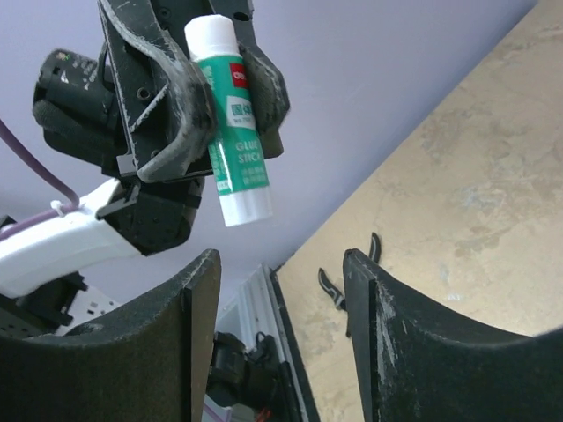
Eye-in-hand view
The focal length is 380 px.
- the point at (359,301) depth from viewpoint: 11.3 centimeters.
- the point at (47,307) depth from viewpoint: 42.6 centimeters.
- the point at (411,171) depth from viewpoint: 66.2 centimeters.
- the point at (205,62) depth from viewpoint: 13.3 centimeters.
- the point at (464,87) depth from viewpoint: 67.0 centimeters.
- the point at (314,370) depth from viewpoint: 58.3 centimeters.
